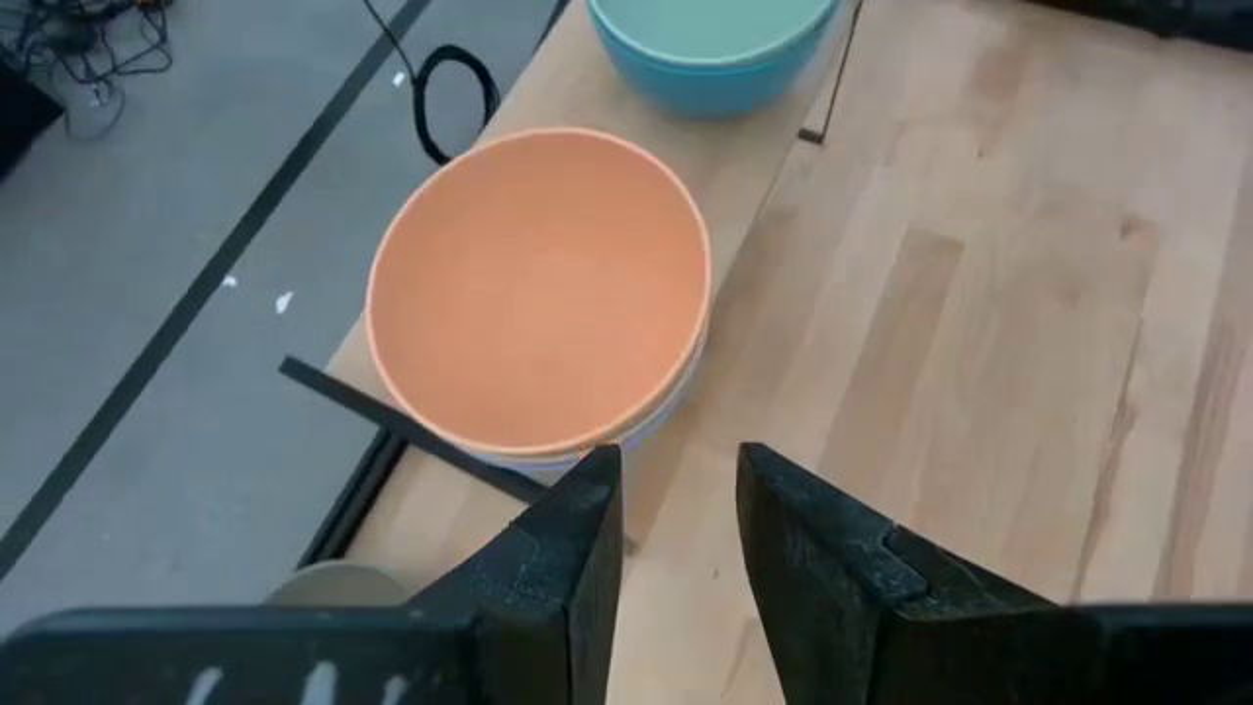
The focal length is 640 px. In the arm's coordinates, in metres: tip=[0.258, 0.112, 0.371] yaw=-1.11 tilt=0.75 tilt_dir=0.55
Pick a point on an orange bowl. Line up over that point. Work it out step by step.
Orange bowl: pixel (539, 284)
Where the gripper would land: (694, 587)
Offset right in the picture ≈ -0.071 m
Offset up in the picture ≈ 0.134 m
Picture right, in the arm's axes = (cos(yaw), sin(yaw)) = (cos(-1.11), sin(-1.11)) = (0.445, -0.896)
Picture up, in the arm's axes = (-sin(yaw), cos(yaw)) = (0.896, 0.445)
Move = offset right × picture right + offset up × picture up = -0.071 × (0.445, -0.896) + 0.134 × (0.896, 0.445) = (0.088, 0.123) m
Target = tip + move = (0.258, 0.112) + (0.088, 0.123) = (0.346, 0.235) m
Distance to move = √(0.088² + 0.123²) = 0.151 m
Already lined up (within 0.02 m)? 0.151 ≥ 0.02, so no
